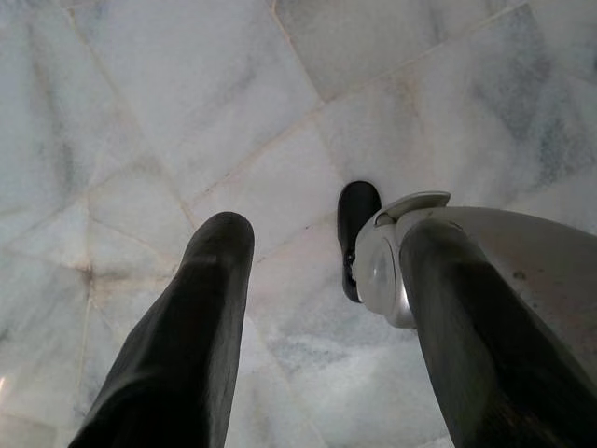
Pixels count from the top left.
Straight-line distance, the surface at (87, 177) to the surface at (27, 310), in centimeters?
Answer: The distance from the surface at (87, 177) to the surface at (27, 310) is 27.6 cm.
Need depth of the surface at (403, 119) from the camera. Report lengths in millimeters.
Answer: Relative to the camera, the surface at (403, 119) sits at a depth of 597 mm.
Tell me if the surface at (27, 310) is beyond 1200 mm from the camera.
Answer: no
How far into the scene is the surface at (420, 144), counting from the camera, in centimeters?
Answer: The camera sees the surface at (420, 144) at a depth of 59.9 cm.
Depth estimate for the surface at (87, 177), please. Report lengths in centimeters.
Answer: The estimated depth of the surface at (87, 177) from the camera is 65.1 cm.
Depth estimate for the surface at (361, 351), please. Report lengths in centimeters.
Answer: In this image, the depth of the surface at (361, 351) is roughly 64.2 cm.
